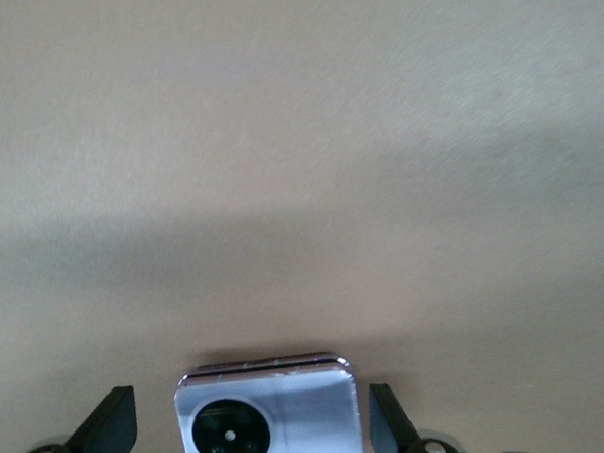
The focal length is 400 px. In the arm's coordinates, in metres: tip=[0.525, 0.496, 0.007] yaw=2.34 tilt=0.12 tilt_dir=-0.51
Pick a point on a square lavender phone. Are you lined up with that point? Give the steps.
Square lavender phone: pixel (275, 426)
Spot straight below the gripper: (252, 391)
Offset right in the picture ≈ 0.011 m
Offset up in the picture ≈ -0.008 m
Picture right, in the arm's axes = (cos(yaw), sin(yaw)) = (cos(2.34), sin(2.34)) = (-0.696, 0.718)
Picture up, in the arm's axes = (-sin(yaw), cos(yaw)) = (-0.718, -0.696)
Move = offset right × picture right + offset up × picture up = 0.011 × (-0.696, 0.718) + (-0.008) × (-0.718, -0.696) = (-0.002, 0.013) m
New position = tip + move = (0.525, 0.496) + (-0.002, 0.013) = (0.523, 0.509) m
Length of the move = √((-0.002)² + 0.013²) = 0.013 m
Lined up (within 0.02 m)? 0.013 < 0.02, so yes
